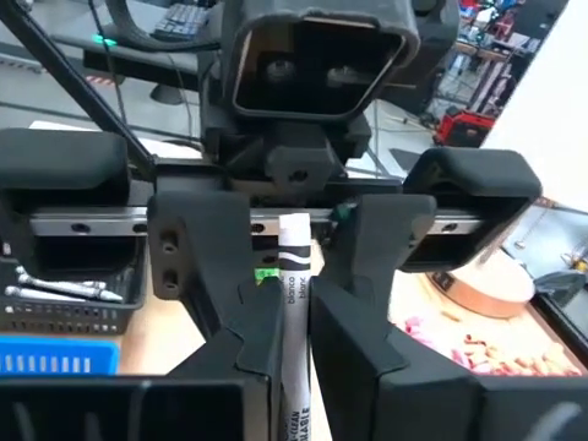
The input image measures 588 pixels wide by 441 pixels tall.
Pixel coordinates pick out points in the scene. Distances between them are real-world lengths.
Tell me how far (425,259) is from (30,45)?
0.435 meters

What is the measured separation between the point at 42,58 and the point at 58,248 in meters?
0.358

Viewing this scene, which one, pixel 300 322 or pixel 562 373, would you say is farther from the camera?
pixel 562 373

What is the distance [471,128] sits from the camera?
3726 mm

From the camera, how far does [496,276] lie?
21.31 inches

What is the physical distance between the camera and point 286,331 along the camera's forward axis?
0.353 feet

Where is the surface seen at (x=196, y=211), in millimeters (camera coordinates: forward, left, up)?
(115, 29, 3)

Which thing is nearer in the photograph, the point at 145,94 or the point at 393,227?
the point at 393,227

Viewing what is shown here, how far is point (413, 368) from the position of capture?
6.1 centimetres

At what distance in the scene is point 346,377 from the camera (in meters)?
0.078

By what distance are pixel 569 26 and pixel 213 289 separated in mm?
445

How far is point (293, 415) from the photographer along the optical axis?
0.109 meters

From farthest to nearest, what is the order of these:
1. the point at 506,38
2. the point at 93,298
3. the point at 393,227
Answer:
the point at 506,38
the point at 93,298
the point at 393,227

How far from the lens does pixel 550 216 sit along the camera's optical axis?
321.4cm

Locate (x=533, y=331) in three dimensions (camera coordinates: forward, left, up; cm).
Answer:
(52.2, -30.2, -14.0)

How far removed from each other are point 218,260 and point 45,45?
407 millimetres

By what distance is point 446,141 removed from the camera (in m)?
3.768

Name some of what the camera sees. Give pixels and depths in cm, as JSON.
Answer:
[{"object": "silvery grey crayon", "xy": [292, 262], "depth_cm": 10.9}]
